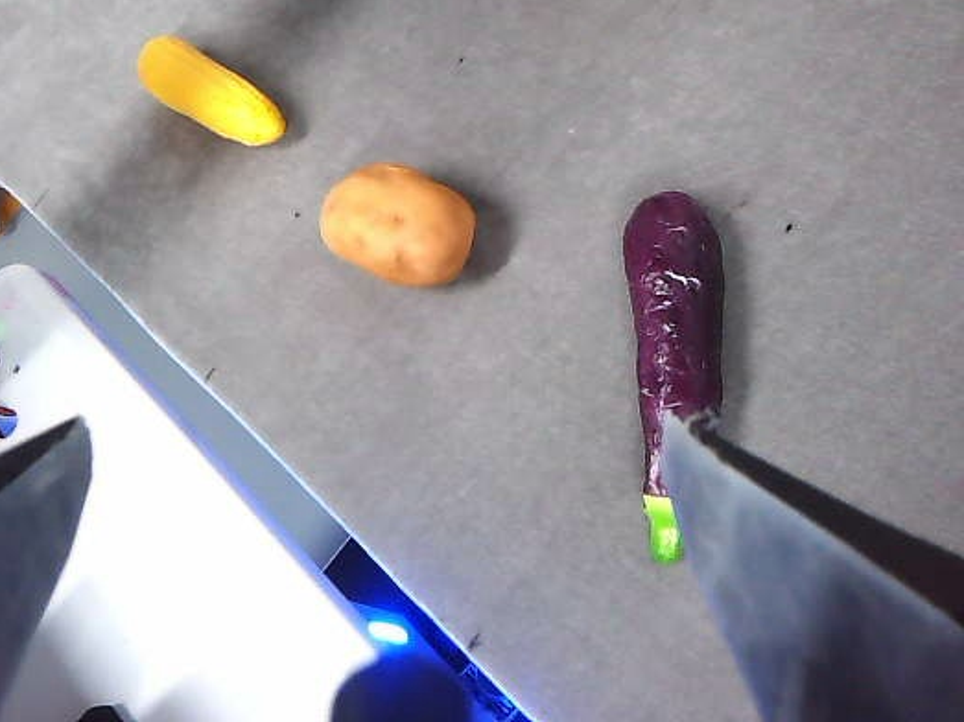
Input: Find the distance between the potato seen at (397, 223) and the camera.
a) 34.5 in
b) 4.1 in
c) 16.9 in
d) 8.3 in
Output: c
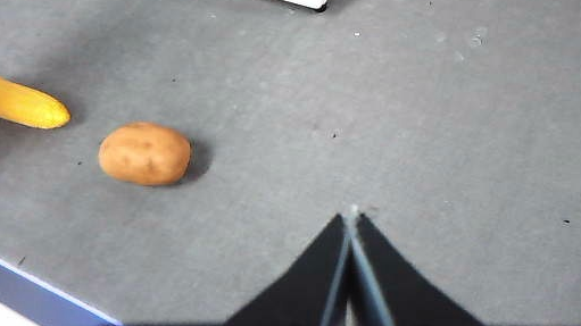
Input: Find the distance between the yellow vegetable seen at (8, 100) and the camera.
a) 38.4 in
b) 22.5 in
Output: b
